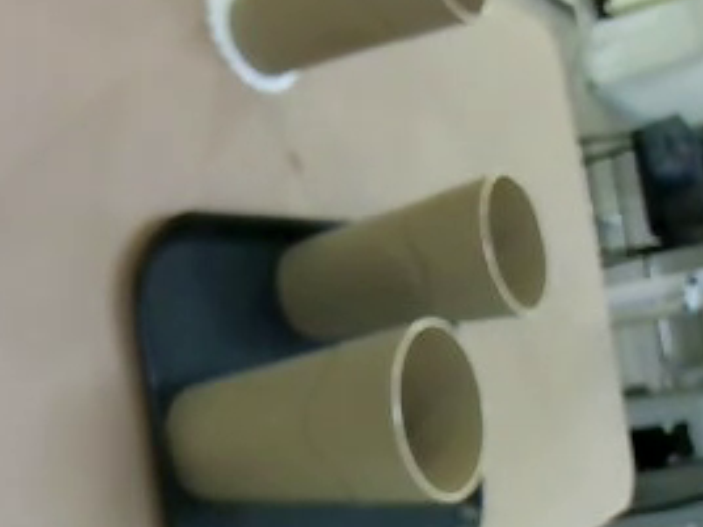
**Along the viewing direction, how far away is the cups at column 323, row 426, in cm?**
About 43cm from the camera.

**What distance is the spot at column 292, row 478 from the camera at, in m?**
The depth is 0.45m.

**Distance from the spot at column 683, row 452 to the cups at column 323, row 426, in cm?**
Approximately 212cm.

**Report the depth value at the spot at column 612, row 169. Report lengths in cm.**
Depth: 383cm.

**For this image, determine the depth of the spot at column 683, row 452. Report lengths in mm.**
It's about 2328mm away.

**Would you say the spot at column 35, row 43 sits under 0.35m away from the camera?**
No.

